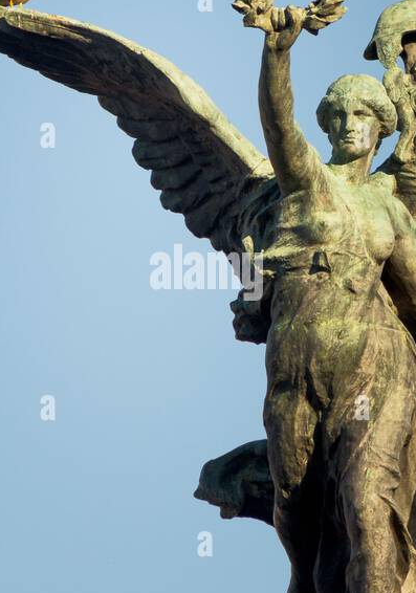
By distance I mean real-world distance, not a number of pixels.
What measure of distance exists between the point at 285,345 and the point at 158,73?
271 centimetres

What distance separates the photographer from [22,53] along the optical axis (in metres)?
25.7

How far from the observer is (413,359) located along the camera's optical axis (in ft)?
77.5

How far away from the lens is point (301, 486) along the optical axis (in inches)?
925

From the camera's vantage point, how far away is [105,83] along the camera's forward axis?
1004 inches

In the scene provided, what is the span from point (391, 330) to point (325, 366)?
587 millimetres

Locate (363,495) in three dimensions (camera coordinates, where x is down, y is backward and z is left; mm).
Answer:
(1341, -22991, -1047)

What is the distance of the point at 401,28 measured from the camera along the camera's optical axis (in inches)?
975

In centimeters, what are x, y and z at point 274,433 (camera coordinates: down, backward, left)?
(94, -2340, -45)

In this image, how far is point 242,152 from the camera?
80.8 ft

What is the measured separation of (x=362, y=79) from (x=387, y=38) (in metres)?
1.13

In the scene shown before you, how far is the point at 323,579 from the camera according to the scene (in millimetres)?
23721

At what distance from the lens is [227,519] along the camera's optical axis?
2433 centimetres

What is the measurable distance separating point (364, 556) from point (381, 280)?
2.06 m

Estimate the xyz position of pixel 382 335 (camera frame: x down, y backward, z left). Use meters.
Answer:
(0.27, -23.37, -1.20)

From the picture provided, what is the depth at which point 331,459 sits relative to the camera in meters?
23.4

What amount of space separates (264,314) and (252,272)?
0.32 meters

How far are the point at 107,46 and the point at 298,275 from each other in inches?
109
